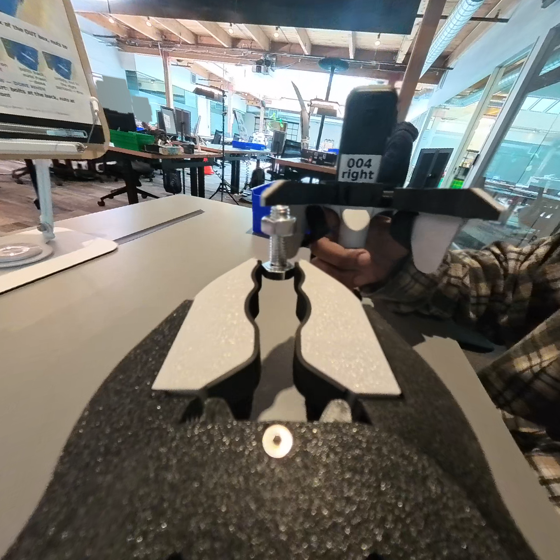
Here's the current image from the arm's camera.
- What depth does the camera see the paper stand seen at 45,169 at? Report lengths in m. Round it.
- About 0.35 m.
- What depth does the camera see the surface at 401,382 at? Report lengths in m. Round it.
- About 0.07 m.
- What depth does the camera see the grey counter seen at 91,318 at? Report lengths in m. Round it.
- About 0.27 m.
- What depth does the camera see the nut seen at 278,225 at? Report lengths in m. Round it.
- About 0.11 m.
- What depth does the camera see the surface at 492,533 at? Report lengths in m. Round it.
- About 0.04 m.
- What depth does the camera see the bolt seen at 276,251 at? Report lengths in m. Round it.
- About 0.12 m.
